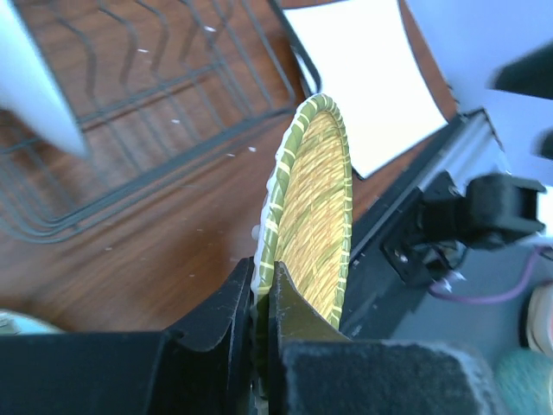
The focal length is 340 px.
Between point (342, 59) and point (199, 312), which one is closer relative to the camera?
point (199, 312)

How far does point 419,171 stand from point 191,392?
1.783ft

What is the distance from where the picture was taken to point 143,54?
326 mm

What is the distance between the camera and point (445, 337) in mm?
507

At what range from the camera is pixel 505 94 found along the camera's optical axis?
23.58 inches

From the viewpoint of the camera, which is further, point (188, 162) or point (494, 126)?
point (494, 126)

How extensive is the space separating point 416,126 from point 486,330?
0.363 meters

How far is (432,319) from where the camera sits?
1.632 ft

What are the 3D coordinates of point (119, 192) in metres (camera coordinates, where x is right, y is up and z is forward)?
(-0.146, 0.016, 0.302)

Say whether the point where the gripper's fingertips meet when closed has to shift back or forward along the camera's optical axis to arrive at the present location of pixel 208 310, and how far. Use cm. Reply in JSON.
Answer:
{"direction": "back", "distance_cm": 6.1}

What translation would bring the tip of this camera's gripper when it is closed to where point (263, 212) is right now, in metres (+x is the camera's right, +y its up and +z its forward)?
(0.002, 0.024, -0.032)

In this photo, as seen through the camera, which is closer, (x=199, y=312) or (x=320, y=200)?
(x=199, y=312)

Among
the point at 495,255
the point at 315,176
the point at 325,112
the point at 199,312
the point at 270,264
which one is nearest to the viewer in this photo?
the point at 199,312

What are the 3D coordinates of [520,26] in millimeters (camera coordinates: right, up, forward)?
(377, 291, 527)

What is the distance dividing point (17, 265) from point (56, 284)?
0.099ft

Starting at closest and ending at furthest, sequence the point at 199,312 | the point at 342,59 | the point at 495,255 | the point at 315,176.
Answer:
the point at 199,312, the point at 315,176, the point at 342,59, the point at 495,255

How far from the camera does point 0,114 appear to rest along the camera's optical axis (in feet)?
0.863

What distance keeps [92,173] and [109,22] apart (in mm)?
146

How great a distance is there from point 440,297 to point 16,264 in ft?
1.719

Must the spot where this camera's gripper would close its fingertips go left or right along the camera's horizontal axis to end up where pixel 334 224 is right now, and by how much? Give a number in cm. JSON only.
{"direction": "right", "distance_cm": 4.7}

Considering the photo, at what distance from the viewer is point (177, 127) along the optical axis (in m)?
0.336

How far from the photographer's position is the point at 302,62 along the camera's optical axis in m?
0.380

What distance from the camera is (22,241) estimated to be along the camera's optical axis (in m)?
0.262

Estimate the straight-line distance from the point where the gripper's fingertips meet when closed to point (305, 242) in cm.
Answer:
6.2

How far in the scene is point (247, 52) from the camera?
1.273 feet

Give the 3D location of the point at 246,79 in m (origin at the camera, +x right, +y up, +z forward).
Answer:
(-0.041, 0.150, 0.384)

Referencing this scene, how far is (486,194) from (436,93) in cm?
26.0
